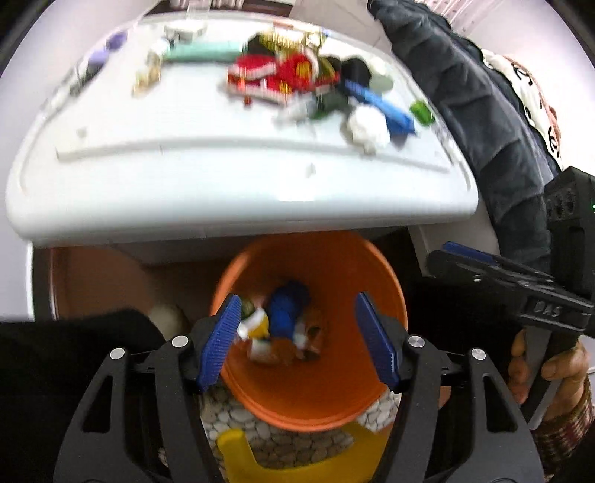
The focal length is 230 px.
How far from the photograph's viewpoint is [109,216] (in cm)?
11.7

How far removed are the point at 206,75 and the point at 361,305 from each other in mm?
268

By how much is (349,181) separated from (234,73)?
0.16 m

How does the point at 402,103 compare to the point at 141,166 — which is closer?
the point at 141,166

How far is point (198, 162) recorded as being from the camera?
15.4 centimetres

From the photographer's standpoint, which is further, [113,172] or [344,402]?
[344,402]

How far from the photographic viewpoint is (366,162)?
0.711 ft

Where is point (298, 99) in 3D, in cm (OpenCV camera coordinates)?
(-0.1, -14.0, 19.5)

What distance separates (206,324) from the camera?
8.6cm

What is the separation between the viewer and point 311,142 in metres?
0.20

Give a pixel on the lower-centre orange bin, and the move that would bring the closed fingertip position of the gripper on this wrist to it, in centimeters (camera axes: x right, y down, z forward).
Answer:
(335, 405), offset (4.7, 17.5, 10.4)

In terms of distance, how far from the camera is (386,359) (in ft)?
0.24

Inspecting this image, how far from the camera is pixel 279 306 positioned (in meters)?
0.41

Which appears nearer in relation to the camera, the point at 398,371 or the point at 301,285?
the point at 398,371

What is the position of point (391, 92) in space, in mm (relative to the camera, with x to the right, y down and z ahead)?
(162, -264, 317)

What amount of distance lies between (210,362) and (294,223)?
12.2cm

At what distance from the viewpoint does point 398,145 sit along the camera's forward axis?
253 millimetres

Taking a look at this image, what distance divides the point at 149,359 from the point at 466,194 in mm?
409
